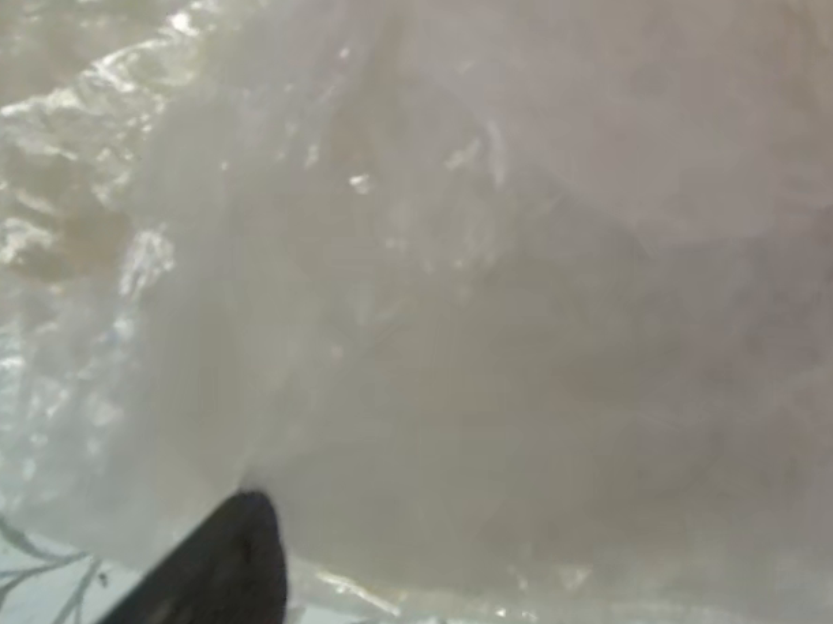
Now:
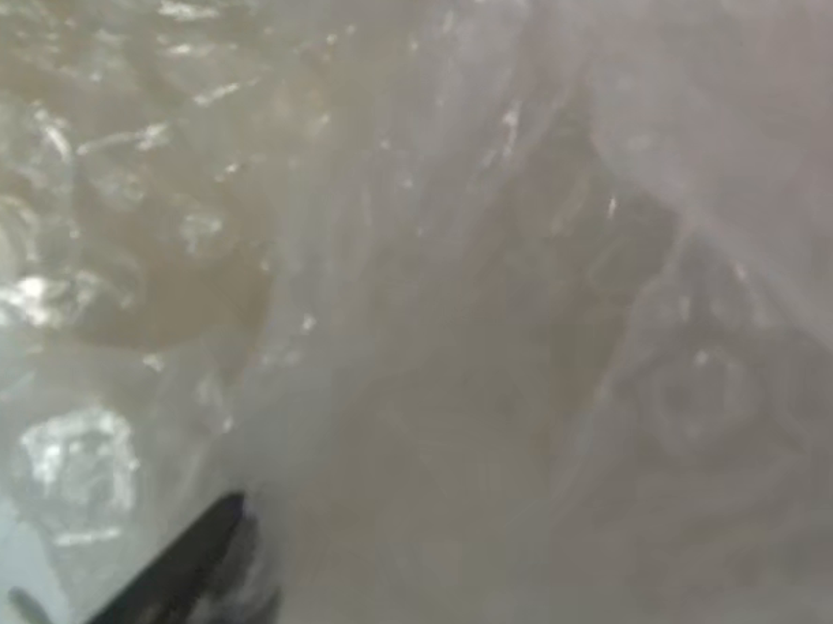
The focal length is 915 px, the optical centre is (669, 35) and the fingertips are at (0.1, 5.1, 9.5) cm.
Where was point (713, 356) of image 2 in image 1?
[547, 253]
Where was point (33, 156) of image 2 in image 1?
out of view
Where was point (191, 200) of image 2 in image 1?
[98, 152]
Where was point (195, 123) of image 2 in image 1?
[96, 84]
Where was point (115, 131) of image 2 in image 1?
[30, 96]
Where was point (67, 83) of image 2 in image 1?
out of view
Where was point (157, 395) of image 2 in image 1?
[66, 315]
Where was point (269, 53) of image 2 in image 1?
[152, 21]
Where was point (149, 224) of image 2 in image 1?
[64, 174]
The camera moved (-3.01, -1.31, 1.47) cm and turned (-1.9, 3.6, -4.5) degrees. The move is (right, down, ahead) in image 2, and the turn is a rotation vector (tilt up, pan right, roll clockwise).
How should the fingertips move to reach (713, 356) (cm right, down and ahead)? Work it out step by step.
Same point in image 1: (547, 253)
Lens distortion: small
Corrected for the turn = (547, 253) rotated by (1.9, -3.6, 4.5) degrees = (473, 211)
Shift in x = 473 - 713 = -240 px
Pixels from centre = 473 - 669 = -196 px
Depth = (focal length * move right - pixels from centre * move ahead) / shift = (915 * (-3.01) - (-196) * 1.47) / (-240) = (-2754.15 - (-288.12)) / (-240) = -2466.03 / (-240) = 10.3 cm
Right of the camera ≈ 0.5 cm
Down from the camera ≈ 3.3 cm
Offset = (right, down, depth) - fingertips = (0.5, 3.3, 10.3) - (0.1, 5.1, 9.5) = (0.4, -1.8, 0.8) cm
Is that point where the fingertips would close? maybe
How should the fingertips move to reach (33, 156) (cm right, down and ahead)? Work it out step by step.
Same point in image 1: out of view, so can't triangulate
Depth ≈ 10.2 cm
Right of the camera = (x - centre x) * depth / focal length = (33 - 669) * 10.2 / 915 = -7.1 cm
Down from the camera = (y - centre y) * depth / focal length = (156 - 35) * 10.2 / 915 = 1.3 cm
Offset = (right, down, depth) - fingertips = (-7.1, 1.3, 10.2) - (0.1, 5.1, 9.5) = (-7.2, -3.8, 0.7) cm
Is that point where the fingertips would close? no
